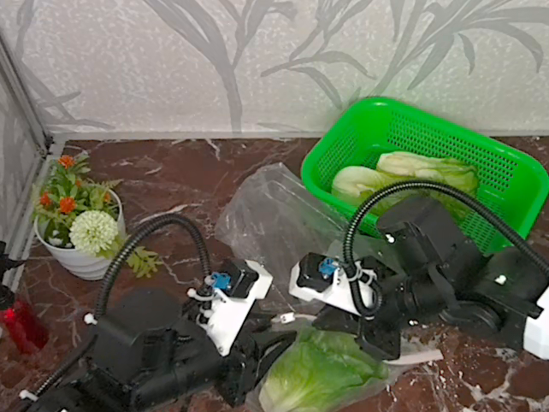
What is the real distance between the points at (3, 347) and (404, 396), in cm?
60.2
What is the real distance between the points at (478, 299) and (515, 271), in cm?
4.3
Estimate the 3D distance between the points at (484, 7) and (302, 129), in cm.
41.3
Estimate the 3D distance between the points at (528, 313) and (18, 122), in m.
1.021
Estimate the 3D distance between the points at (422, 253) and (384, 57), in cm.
62.5
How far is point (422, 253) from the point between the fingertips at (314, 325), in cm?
20.2
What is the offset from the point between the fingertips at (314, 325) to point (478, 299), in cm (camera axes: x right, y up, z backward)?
14.3, 6.3, 19.2
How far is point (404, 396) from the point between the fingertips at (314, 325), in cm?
25.1
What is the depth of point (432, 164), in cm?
107.7
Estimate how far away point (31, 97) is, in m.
1.177
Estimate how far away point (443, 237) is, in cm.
58.3
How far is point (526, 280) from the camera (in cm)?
54.8
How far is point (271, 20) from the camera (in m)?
1.077
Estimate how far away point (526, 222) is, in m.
0.984
